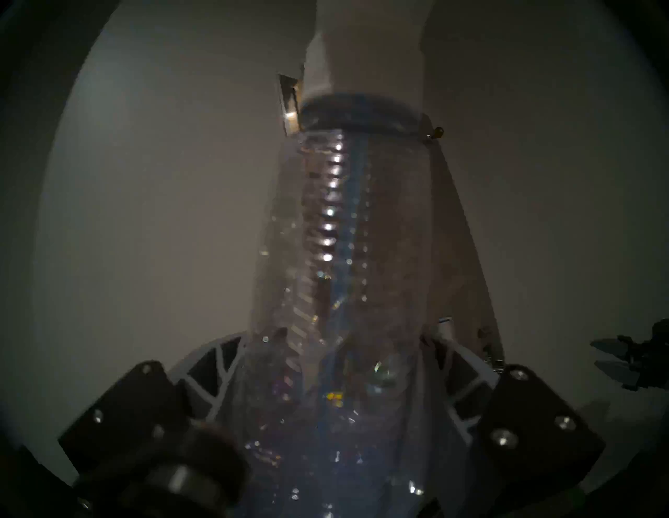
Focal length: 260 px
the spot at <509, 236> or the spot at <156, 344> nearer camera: The spot at <156, 344>
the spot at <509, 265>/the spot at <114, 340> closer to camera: The spot at <114, 340>
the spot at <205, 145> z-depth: 28.5 centimeters
